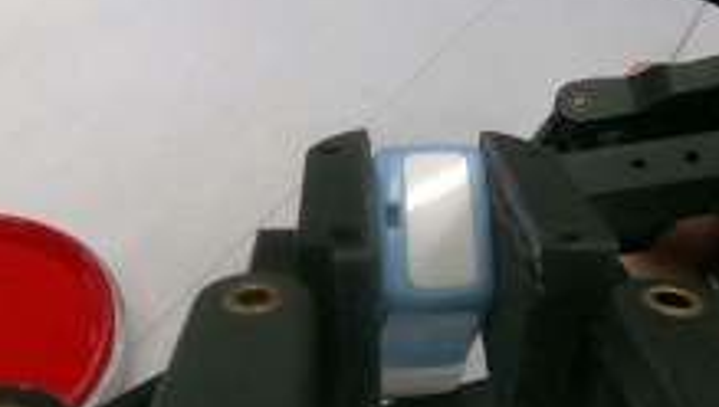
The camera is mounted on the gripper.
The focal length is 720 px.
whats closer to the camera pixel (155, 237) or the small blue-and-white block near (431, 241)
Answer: the small blue-and-white block near (431, 241)
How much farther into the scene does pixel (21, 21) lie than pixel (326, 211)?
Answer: 0.194 m
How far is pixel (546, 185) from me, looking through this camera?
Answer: 0.097 m
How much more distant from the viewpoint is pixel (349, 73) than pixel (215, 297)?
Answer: 0.229 m
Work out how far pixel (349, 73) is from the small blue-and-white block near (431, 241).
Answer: 0.216 m
